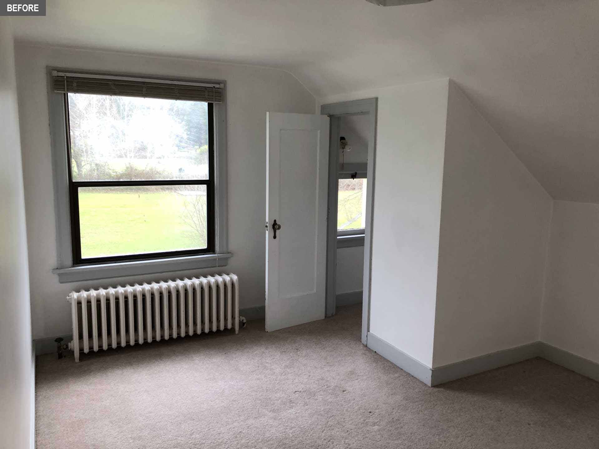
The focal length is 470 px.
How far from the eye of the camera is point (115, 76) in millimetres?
3949

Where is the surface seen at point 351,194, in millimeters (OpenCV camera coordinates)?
(608, -354, 5512)

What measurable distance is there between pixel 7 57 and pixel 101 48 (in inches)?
47.8

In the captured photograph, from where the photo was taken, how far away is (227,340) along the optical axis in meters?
4.36

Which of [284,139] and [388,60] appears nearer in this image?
[388,60]

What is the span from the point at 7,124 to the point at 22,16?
0.94 metres

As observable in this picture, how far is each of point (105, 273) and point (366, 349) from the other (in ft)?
7.79

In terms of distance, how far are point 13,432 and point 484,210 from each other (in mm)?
3219

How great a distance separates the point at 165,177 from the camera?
4320 mm

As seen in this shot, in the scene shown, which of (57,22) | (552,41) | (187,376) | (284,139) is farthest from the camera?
(284,139)

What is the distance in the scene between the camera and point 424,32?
287cm

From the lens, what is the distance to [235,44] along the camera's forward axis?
3.58 meters

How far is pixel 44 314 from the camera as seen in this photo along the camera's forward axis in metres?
3.93

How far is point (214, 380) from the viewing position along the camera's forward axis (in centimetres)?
359

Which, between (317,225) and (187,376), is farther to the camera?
(317,225)

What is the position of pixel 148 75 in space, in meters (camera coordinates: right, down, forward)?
(-1.30, -1.28, 4.09)

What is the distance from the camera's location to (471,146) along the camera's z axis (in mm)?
3449

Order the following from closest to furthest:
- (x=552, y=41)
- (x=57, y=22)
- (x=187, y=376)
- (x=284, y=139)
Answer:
(x=552, y=41) → (x=57, y=22) → (x=187, y=376) → (x=284, y=139)

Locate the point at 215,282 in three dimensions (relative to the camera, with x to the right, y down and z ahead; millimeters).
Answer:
(-773, 529, 4355)

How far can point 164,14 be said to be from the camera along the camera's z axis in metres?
2.81

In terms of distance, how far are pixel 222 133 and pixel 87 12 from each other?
1.74m

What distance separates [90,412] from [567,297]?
376 centimetres

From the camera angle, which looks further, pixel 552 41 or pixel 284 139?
pixel 284 139
